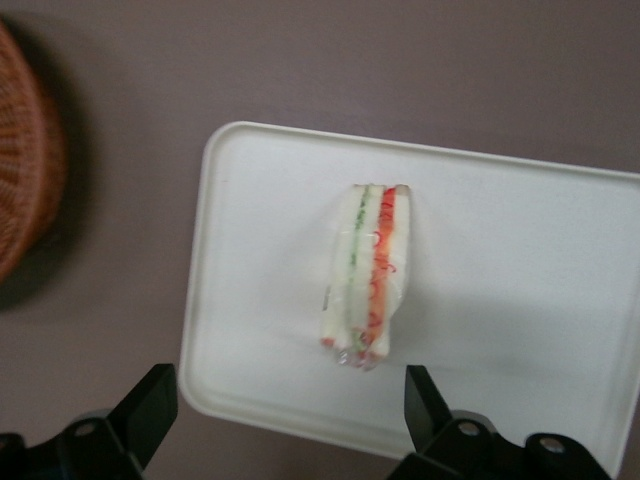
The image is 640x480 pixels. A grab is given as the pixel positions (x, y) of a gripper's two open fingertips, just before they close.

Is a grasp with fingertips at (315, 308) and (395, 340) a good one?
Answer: Yes

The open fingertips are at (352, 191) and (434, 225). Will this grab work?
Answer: No

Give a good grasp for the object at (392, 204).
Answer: [[312, 290], [406, 320]]

